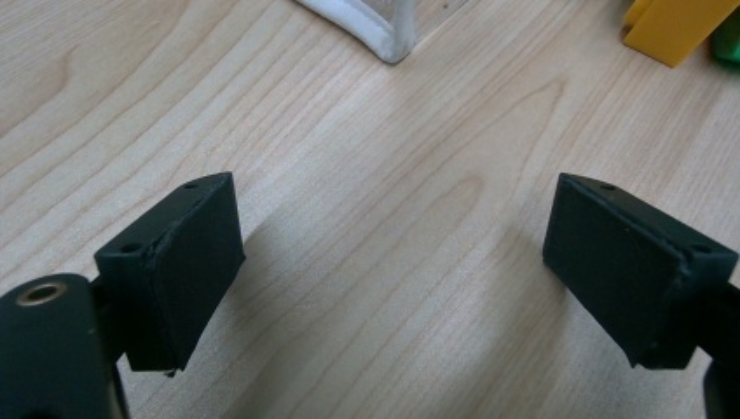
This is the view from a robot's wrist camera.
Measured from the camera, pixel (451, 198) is 4.2 in away.
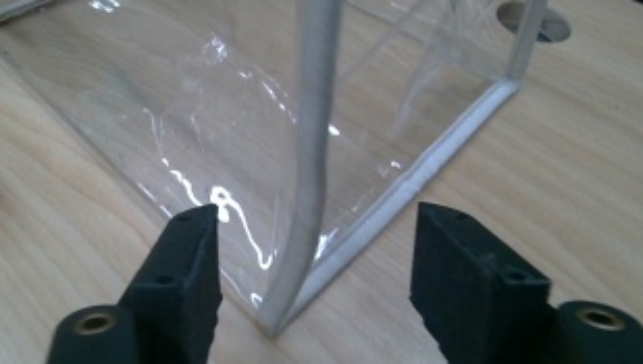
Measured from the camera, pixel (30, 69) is 9.0 in away.
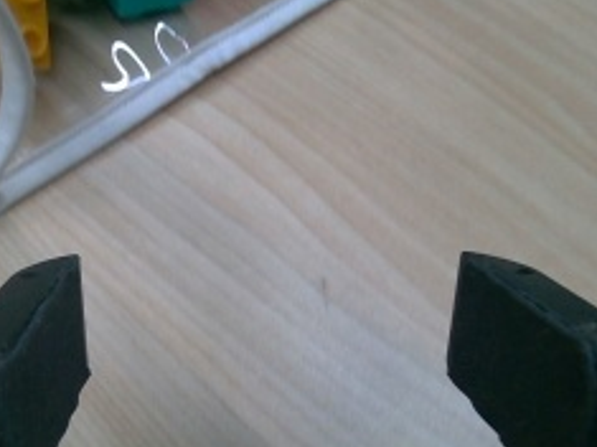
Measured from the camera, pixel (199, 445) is 5.3 in away.
